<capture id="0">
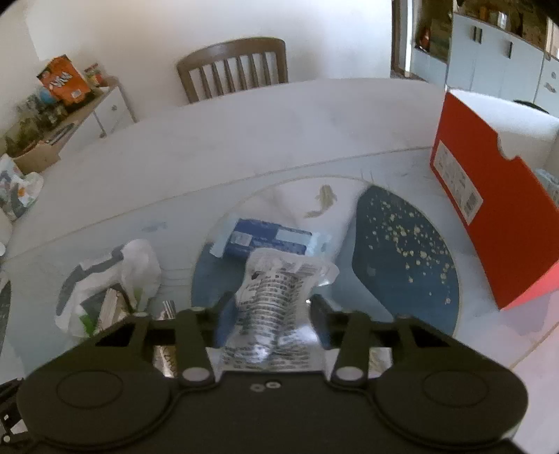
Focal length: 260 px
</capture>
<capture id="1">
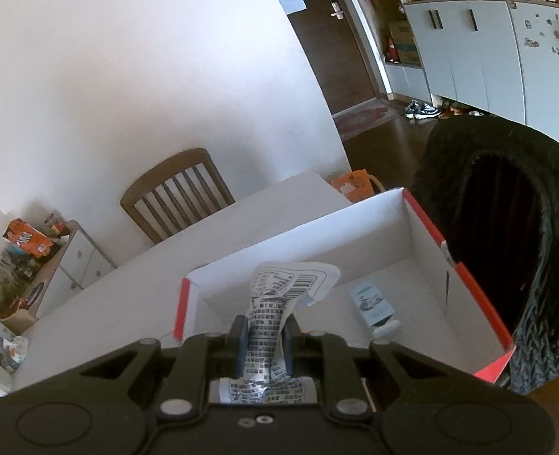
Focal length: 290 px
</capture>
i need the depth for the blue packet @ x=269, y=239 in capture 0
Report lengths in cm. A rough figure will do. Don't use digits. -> Twenty-three centimetres
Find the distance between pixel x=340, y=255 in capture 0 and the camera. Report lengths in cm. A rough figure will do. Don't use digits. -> Twenty-three centimetres
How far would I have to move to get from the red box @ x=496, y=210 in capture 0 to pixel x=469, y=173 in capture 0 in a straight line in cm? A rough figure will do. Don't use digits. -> Five centimetres
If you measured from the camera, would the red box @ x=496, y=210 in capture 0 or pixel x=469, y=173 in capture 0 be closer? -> The red box @ x=496, y=210 in capture 0
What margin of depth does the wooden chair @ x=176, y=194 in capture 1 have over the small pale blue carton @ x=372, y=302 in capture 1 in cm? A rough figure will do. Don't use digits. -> One hundred centimetres
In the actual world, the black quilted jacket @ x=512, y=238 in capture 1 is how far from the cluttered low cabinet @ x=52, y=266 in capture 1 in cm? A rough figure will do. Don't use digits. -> One hundred fifty-two centimetres
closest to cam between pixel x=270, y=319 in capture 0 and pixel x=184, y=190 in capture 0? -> Pixel x=270, y=319 in capture 0
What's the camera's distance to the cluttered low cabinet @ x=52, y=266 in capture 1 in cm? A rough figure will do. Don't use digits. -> Ninety-seven centimetres
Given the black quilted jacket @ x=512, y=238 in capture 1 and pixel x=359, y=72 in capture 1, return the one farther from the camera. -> Pixel x=359, y=72 in capture 1
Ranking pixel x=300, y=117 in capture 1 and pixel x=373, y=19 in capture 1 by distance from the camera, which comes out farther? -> Pixel x=373, y=19 in capture 1
